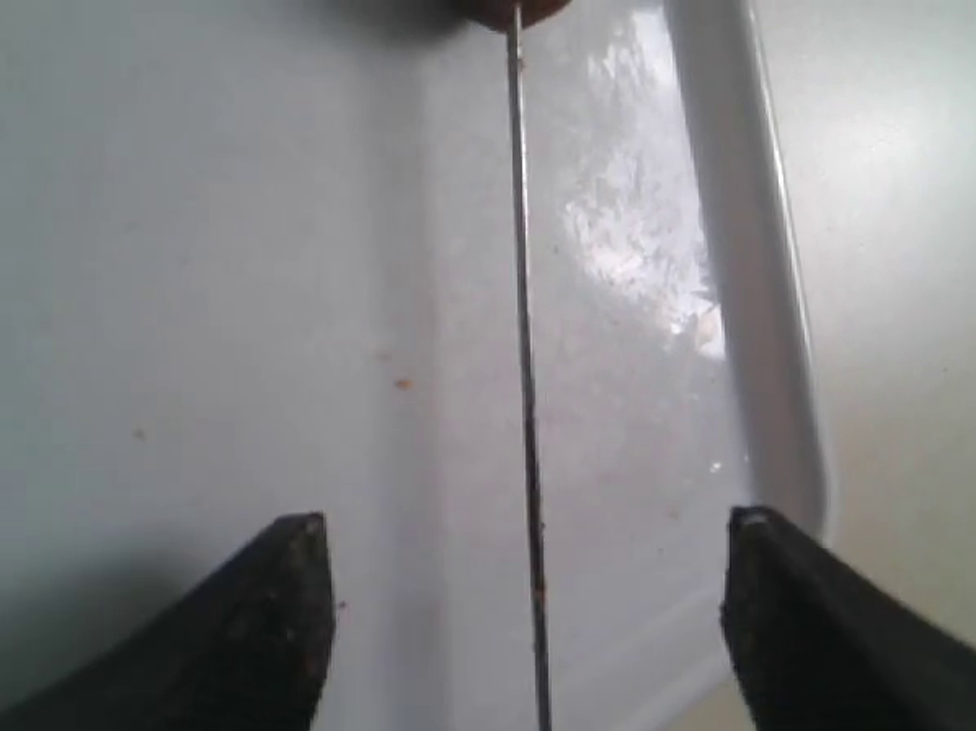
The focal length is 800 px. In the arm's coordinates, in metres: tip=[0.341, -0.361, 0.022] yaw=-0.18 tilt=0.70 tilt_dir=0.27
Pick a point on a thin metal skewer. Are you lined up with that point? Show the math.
Thin metal skewer: at (534, 514)
Spot straight below the gripper: (423, 521)
Offset right in the image ≈ 0.023 m
Offset up in the image ≈ -0.001 m
Image right, in the arm's axes = (cos(yaw), sin(yaw)) = (cos(-0.18), sin(-0.18)) = (0.984, -0.179)
Image up, in the arm's axes = (-sin(yaw), cos(yaw)) = (0.179, 0.984)
Move = offset right × image right + offset up × image up = 0.023 × (0.984, -0.179) + (-0.001) × (0.179, 0.984) = (0.022, -0.005) m
Goal = tip + move = (0.341, -0.361) + (0.022, -0.005) = (0.363, -0.366) m
Distance to move = √(0.022² + (-0.005)²) = 0.023 m
Lined up (within 0.02 m)? 0.023 ≥ 0.02, so no
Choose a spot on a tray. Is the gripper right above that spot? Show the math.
Tray: at (258, 278)
Spot straight below the gripper: (423, 521)
Offset right in the image ≈ -0.027 m
Offset up in the image ≈ 0.043 m
Image right, in the arm's axes = (cos(yaw), sin(yaw)) = (cos(-0.18), sin(-0.18)) = (0.984, -0.179)
Image up, in the arm's axes = (-sin(yaw), cos(yaw)) = (0.179, 0.984)
Move = offset right × image right + offset up × image up = -0.027 × (0.984, -0.179) + 0.043 × (0.179, 0.984) = (-0.019, 0.047) m
Goal = tip + move = (0.341, -0.361) + (-0.019, 0.047) = (0.322, -0.314) m
Distance to move = √((-0.019)² + 0.047²) = 0.051 m
Lined up (within 0.02 m)? 0.051 ≥ 0.02, so no
